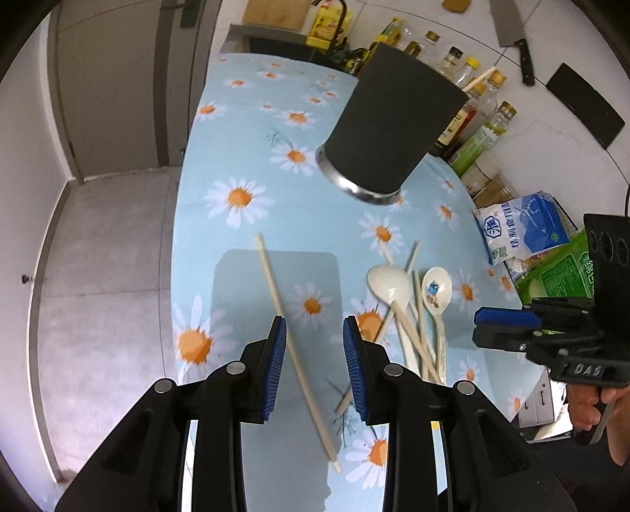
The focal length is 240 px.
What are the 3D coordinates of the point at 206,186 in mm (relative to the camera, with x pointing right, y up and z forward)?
(-102, 72, 202)

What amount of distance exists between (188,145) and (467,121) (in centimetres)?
49.4

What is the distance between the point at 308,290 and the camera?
187 mm

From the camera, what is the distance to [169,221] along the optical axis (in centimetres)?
109.5

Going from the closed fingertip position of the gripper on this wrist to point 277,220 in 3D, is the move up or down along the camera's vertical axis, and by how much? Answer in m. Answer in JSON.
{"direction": "up", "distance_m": 0.072}

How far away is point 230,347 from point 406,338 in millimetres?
140

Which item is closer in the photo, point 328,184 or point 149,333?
point 328,184

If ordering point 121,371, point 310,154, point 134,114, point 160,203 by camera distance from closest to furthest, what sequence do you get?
point 310,154, point 121,371, point 134,114, point 160,203

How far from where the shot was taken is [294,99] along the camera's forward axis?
1.146ft

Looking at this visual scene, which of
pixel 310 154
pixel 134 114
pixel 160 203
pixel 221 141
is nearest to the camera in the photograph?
pixel 221 141

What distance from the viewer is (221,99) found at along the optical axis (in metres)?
0.289

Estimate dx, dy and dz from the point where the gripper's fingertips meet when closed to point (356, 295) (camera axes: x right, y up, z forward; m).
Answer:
(0.033, 0.008, 0.069)

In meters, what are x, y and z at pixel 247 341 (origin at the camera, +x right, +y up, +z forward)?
(-0.046, -0.052, 0.153)

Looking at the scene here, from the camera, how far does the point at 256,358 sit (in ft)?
0.284

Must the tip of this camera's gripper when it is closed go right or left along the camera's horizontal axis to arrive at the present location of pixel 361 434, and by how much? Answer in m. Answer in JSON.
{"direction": "right", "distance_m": 0.033}

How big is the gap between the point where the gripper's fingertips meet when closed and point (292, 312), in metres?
0.047

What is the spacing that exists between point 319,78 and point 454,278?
0.531m

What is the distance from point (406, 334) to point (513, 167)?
0.424 metres

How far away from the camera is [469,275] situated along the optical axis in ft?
0.893

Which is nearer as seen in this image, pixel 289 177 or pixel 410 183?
pixel 289 177

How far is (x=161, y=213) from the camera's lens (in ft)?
3.603

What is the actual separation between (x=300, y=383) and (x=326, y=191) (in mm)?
187

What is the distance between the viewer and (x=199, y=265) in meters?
0.166

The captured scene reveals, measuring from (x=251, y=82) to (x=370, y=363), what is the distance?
473mm

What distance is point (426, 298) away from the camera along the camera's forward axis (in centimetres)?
22.1

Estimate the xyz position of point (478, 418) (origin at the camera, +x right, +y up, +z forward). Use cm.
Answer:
(5.1, -4.9, 5.2)
